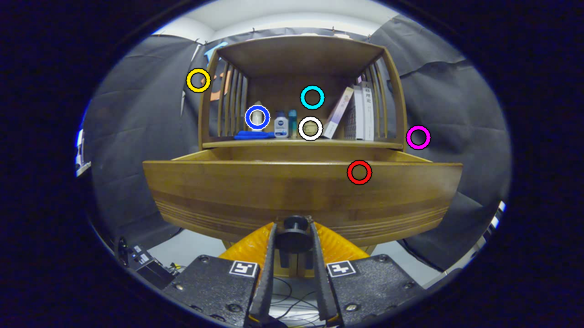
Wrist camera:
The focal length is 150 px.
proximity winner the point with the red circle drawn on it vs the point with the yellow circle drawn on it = point with the red circle drawn on it
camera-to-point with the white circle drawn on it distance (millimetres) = 569
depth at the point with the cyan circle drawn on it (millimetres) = 608
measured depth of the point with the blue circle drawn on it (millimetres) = 596
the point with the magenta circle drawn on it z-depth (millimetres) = 671
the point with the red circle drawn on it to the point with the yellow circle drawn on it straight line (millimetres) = 1450
